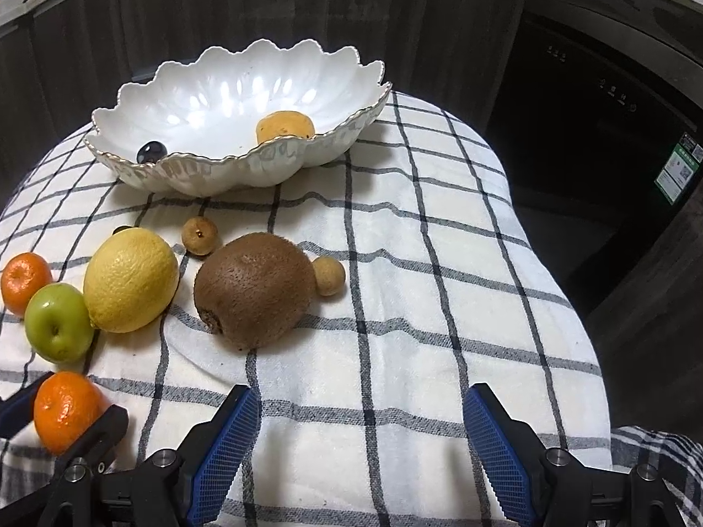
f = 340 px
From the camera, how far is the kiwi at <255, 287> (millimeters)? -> 148 millimeters
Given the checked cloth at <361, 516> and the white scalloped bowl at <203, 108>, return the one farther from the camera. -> the white scalloped bowl
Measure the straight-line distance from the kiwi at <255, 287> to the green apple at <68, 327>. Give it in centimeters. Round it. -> 11 centimeters
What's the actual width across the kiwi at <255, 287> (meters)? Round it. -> 0.06 meters
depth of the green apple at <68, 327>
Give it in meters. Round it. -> 0.13 meters
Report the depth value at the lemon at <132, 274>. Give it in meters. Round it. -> 0.14 meters
